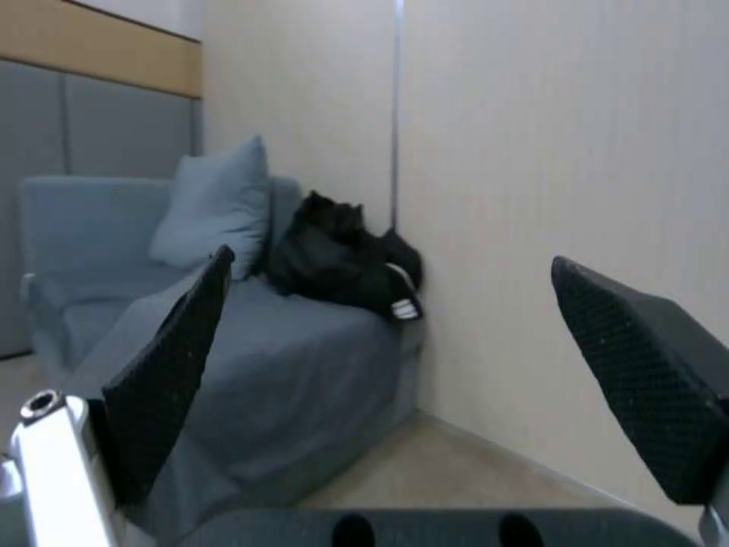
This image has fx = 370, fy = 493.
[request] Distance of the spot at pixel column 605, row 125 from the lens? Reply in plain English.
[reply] From the viewpoint of this photo, the spot at pixel column 605, row 125 is 80.4 centimetres away.
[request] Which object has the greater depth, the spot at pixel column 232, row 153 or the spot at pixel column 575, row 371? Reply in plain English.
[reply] Given the spot at pixel column 232, row 153 and the spot at pixel column 575, row 371, the farther one from the lens is the spot at pixel column 232, row 153.
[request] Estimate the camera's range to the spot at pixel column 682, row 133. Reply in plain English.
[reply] The distance between the camera and the spot at pixel column 682, row 133 comes out to 72.7 centimetres.
